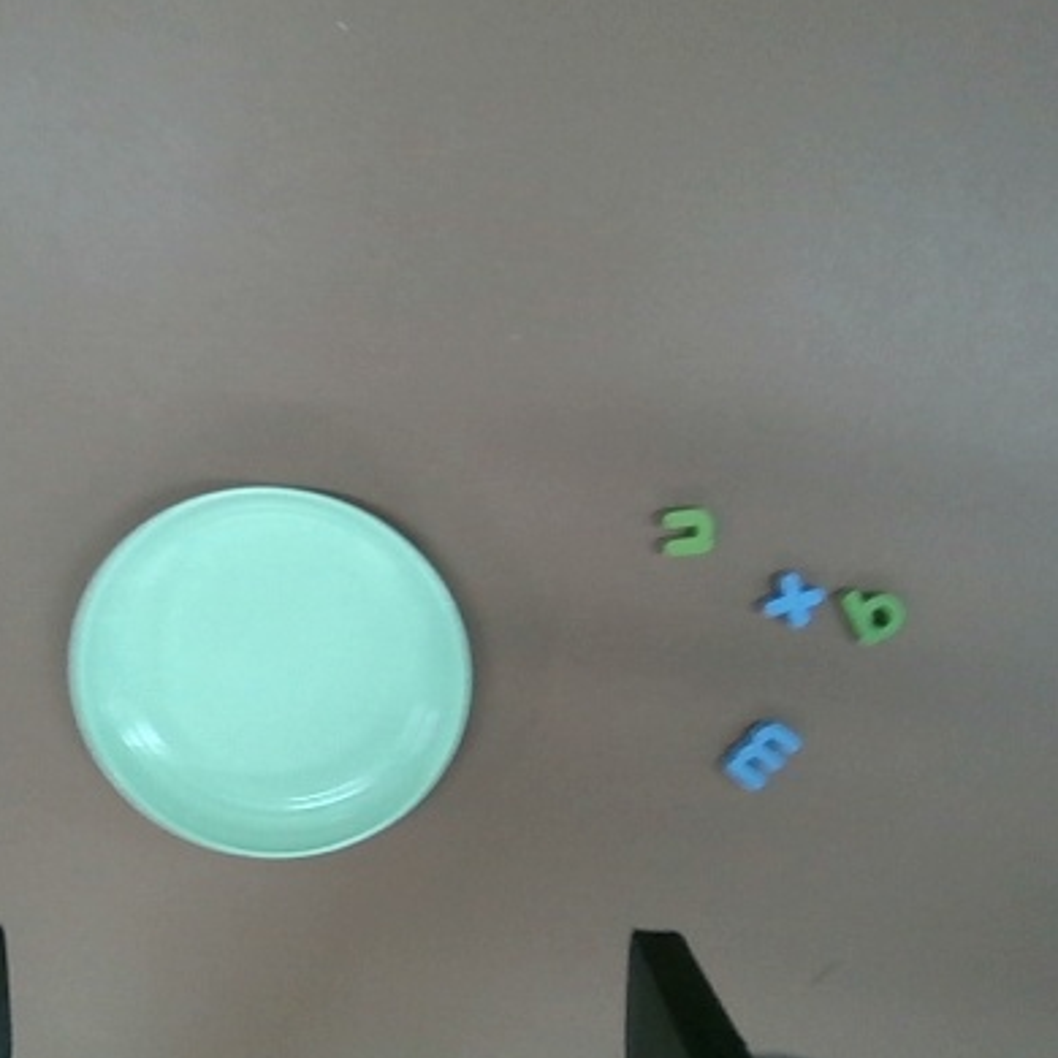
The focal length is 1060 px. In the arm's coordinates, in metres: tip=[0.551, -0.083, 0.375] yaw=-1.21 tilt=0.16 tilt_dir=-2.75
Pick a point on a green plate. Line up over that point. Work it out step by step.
Green plate: pixel (269, 655)
Spot straight below the gripper: (356, 535)
Gap right in the picture ≈ -0.048 m
Gap up in the picture ≈ -0.064 m
Picture right, in the arm's axes = (cos(yaw), sin(yaw)) = (cos(-1.21), sin(-1.21)) = (0.353, -0.936)
Picture up, in the arm's axes = (-sin(yaw), cos(yaw)) = (0.936, 0.353)
Move = gap right × picture right + gap up × picture up = -0.048 × (0.353, -0.936) + (-0.064) × (0.936, 0.353) = (-0.077, 0.022) m
New position = tip + move = (0.551, -0.083) + (-0.077, 0.022) = (0.474, -0.061) m
Distance to move = √((-0.077)² + 0.022²) = 0.080 m
Lined up already (within 0.02 m)? 0.080 ≥ 0.02, so no
